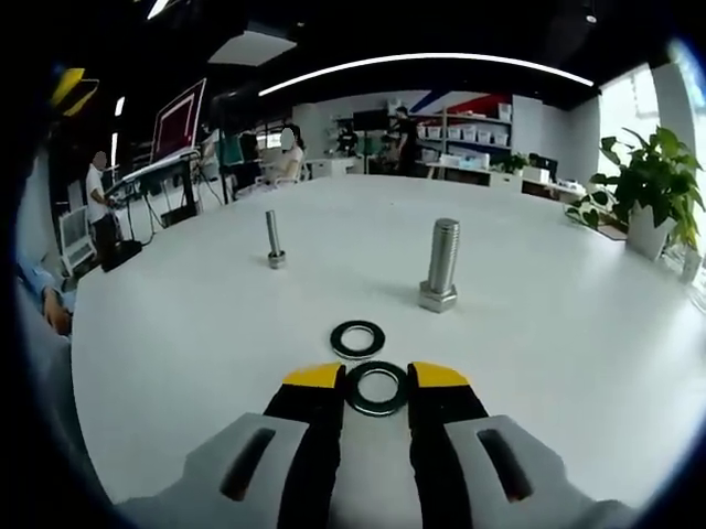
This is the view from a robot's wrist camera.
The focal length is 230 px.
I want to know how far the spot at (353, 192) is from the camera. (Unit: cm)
62.5 cm.
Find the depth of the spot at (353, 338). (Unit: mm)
140 mm.
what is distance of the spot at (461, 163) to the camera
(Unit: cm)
241.3 cm.
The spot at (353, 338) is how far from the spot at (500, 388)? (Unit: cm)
9.3 cm.
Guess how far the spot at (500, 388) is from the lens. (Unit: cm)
9.8 cm.
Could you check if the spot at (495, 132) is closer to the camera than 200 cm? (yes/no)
No.
